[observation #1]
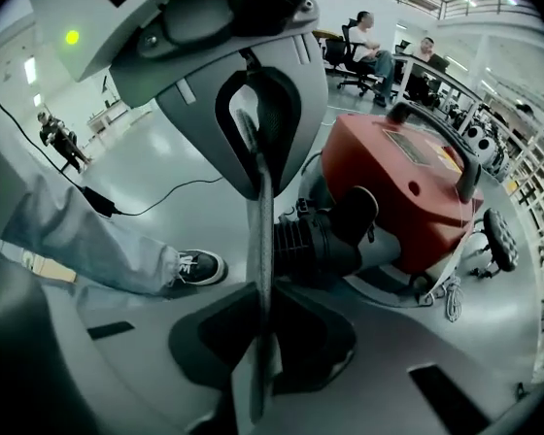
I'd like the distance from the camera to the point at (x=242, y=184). I'd say 9.2cm.
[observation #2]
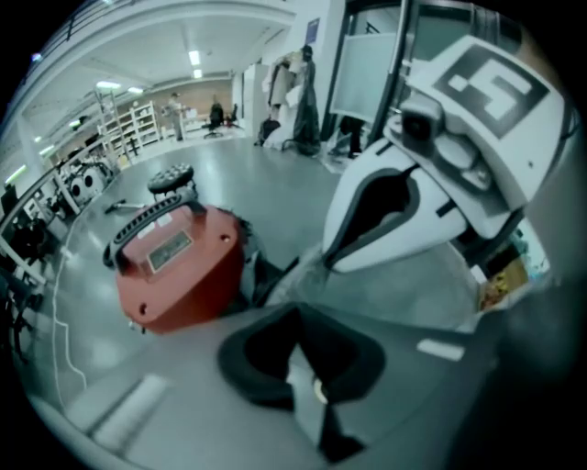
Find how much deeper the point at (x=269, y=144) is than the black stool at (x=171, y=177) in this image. Just about 98.7cm.
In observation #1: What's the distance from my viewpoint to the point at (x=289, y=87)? That's 6.0cm.
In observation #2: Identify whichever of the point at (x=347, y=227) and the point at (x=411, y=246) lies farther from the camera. The point at (x=347, y=227) is farther.
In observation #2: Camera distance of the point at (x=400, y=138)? That's 7.5cm.
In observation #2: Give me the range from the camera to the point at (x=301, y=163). Estimated at 141.7cm.
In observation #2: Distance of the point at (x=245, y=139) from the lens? Close to 207.0cm.
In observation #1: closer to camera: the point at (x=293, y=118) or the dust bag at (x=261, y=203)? The point at (x=293, y=118).
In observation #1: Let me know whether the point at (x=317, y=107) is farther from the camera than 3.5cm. Yep.
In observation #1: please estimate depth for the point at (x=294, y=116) It's about 7.2cm away.
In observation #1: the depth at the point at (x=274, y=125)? Somewhere near 8.9cm.
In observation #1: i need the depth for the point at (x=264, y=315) Roughly 8.8cm.
